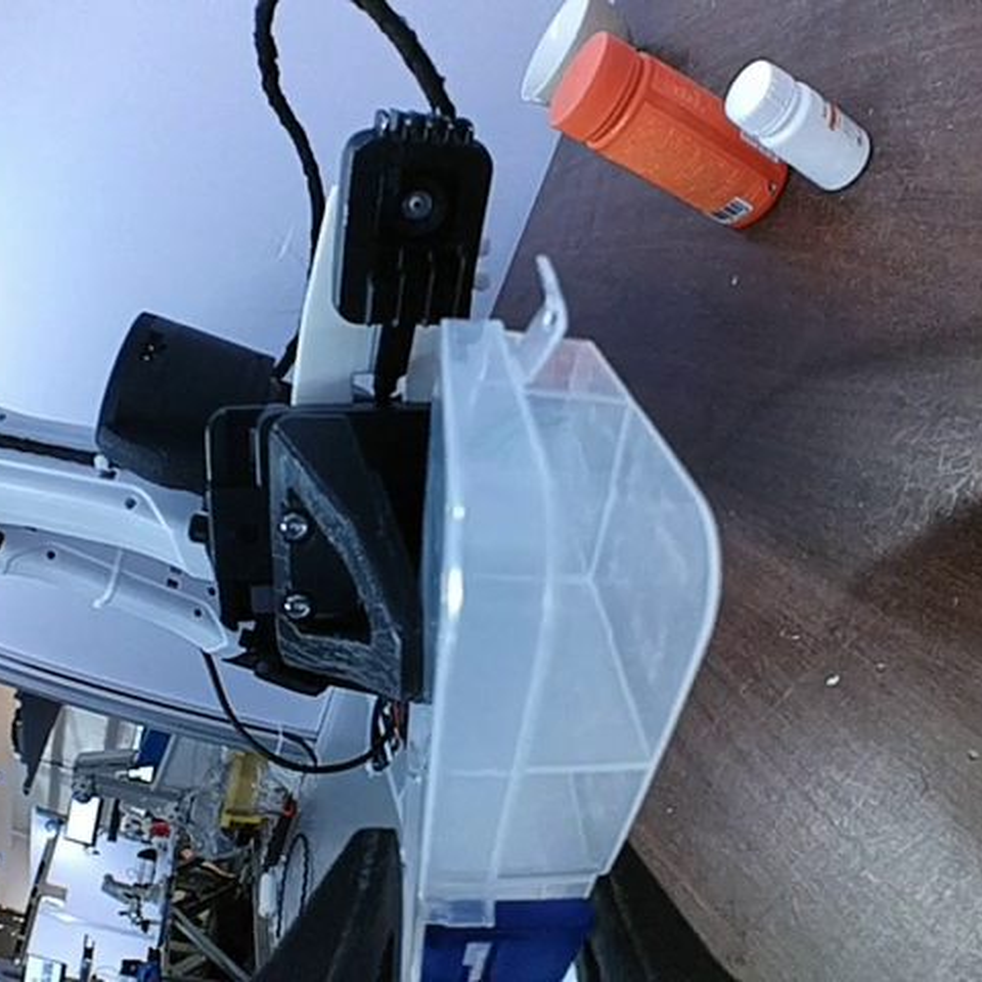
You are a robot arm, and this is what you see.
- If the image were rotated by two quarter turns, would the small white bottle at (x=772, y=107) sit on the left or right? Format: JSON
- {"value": "left"}
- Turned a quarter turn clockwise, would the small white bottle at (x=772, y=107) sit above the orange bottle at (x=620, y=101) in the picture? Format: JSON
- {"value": "no"}
